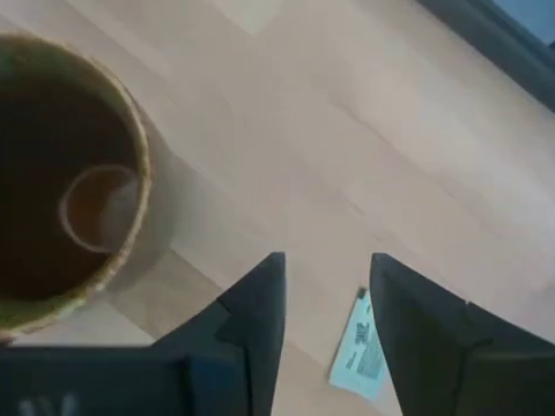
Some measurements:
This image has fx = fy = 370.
In image terms, the vertical direction the sachet at (360, 354) must move to reach the mug at (24, 184) is up.
Left/right direction to push the sachet at (360, 354) to the mug at (24, 184): left.
